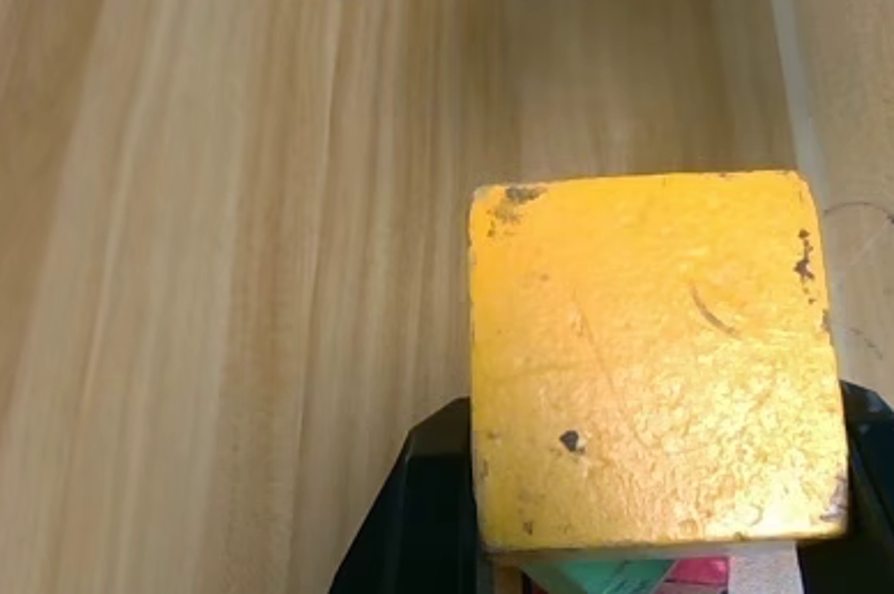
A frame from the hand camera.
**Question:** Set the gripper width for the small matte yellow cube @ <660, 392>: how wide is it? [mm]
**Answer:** 42 mm

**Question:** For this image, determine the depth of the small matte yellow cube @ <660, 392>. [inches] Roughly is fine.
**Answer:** 4 in

